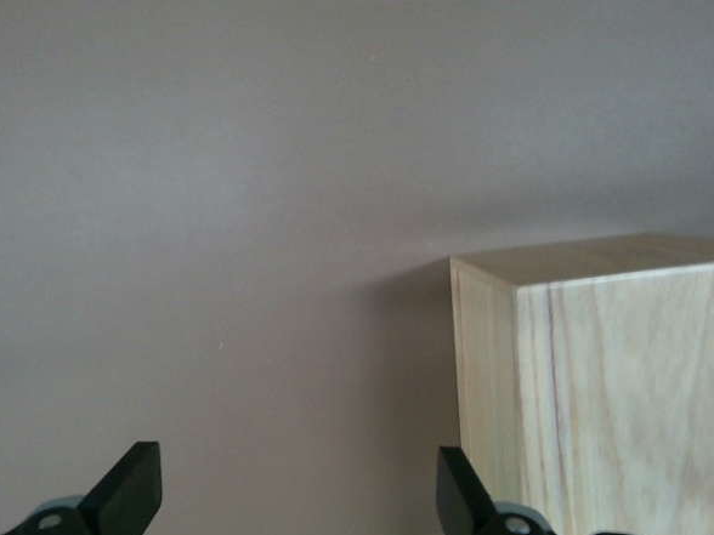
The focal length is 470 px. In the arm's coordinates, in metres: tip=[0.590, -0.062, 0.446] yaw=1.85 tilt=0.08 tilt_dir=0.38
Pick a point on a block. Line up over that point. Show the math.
Block: pixel (585, 336)
Where the gripper would land: (318, 286)
Gap right in the image ≈ 0.236 m
Gap up in the image ≈ -0.019 m
Image right, in the arm's axes = (cos(yaw), sin(yaw)) = (cos(1.85), sin(1.85)) = (-0.276, 0.961)
Image up, in the arm's axes = (-sin(yaw), cos(yaw)) = (-0.961, -0.276)
Move = gap right * image right + gap up * image up = 0.236 * (-0.276, 0.961) + (-0.019) * (-0.961, -0.276) = (-0.047, 0.232) m
New position = tip + move = (0.590, -0.062) + (-0.047, 0.232) = (0.543, 0.170) m
Length of the move = sqrt((-0.047)^2 + 0.232^2) = 0.237 m
Lined up before moving (within 0.02 m)? 0.237 >= 0.02, so no
